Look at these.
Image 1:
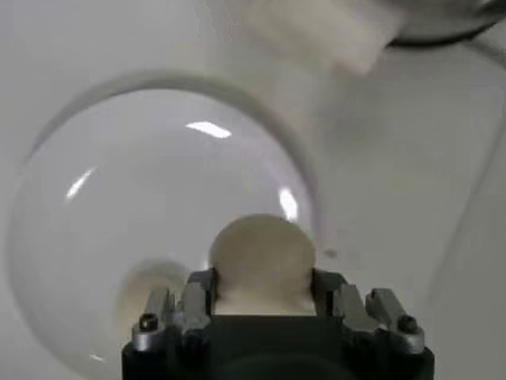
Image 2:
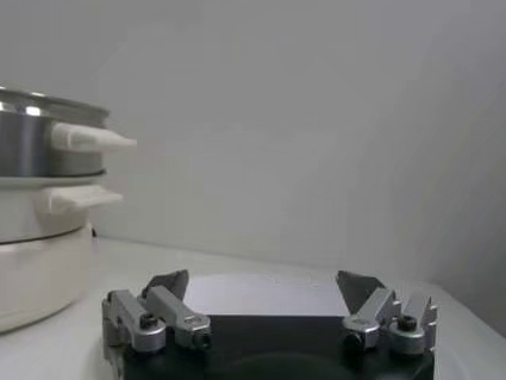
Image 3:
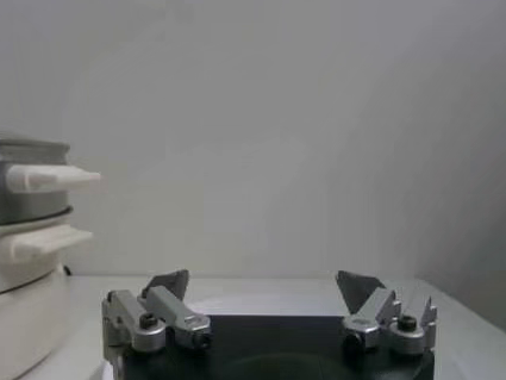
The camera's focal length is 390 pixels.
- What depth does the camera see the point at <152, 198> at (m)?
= 0.697
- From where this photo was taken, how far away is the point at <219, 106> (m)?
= 0.685
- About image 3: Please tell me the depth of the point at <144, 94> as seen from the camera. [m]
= 0.679
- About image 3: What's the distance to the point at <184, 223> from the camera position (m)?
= 0.704
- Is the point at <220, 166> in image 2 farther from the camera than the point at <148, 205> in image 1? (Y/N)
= Y
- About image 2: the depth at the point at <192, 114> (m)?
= 0.705
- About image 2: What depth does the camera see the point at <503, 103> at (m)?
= 0.683
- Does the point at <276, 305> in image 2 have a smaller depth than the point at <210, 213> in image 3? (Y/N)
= Y
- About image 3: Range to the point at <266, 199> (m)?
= 0.704
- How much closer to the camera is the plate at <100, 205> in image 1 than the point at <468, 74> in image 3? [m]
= 0.291
